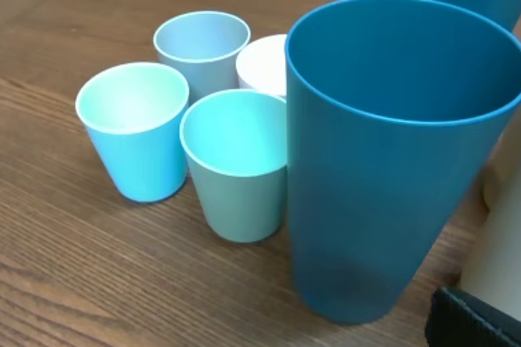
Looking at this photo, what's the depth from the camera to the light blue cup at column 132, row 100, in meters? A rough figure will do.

about 0.34 meters

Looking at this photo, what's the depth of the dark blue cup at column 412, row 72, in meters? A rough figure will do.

about 0.22 meters

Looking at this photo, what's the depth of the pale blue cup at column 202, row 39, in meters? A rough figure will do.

about 0.39 meters

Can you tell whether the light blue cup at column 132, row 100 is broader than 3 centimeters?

yes

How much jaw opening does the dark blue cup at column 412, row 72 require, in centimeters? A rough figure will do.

about 8 centimeters

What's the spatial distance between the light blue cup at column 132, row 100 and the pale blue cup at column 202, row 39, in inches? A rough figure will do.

about 4 inches

